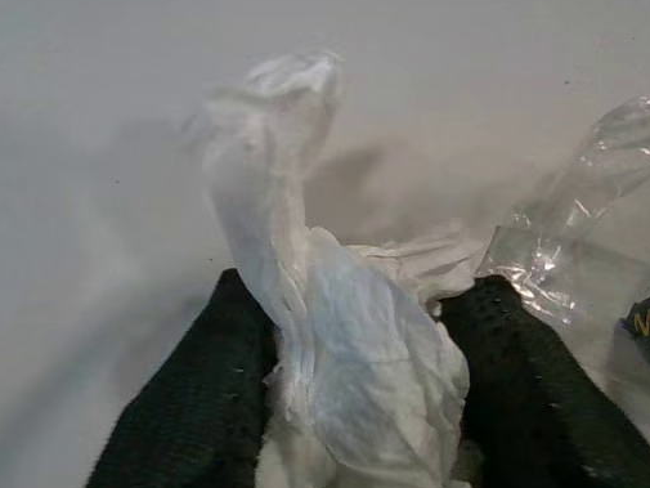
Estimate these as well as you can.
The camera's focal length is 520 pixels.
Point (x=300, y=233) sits 78 millimeters from the camera.
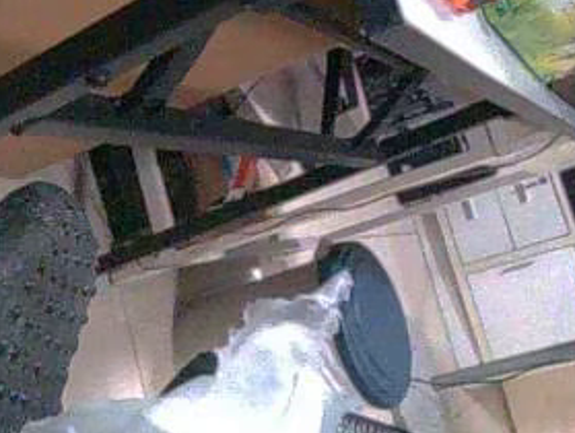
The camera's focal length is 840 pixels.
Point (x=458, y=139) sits 1011 millimeters from the camera.
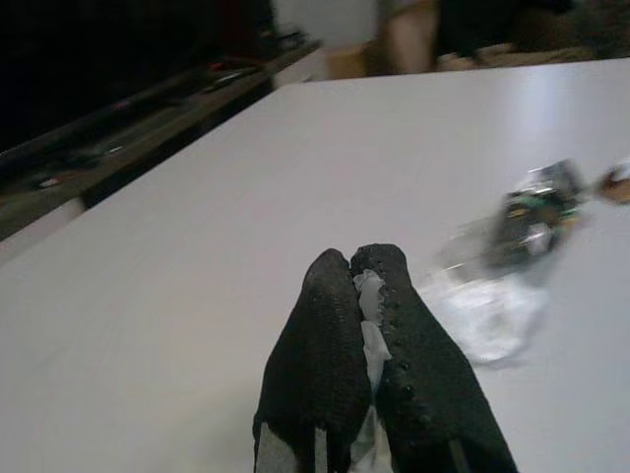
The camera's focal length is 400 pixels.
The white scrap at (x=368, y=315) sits 71 millimeters from the camera.
